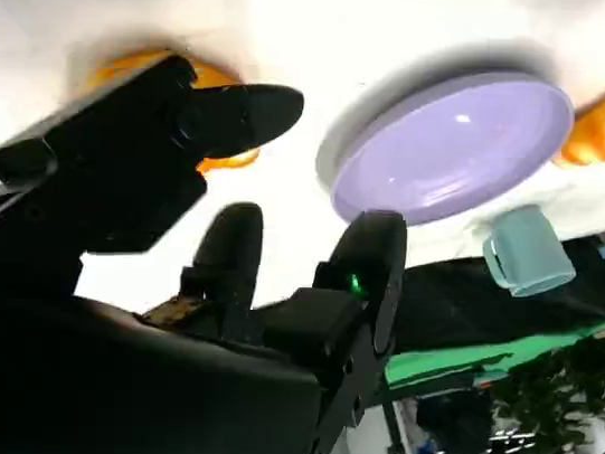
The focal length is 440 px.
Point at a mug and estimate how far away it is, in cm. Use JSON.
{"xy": [525, 254], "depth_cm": 51.7}
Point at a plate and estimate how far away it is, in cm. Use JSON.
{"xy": [452, 148], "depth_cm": 36.7}
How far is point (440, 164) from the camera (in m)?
0.388
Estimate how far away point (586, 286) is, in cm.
102.8
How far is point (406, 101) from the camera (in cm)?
28.1
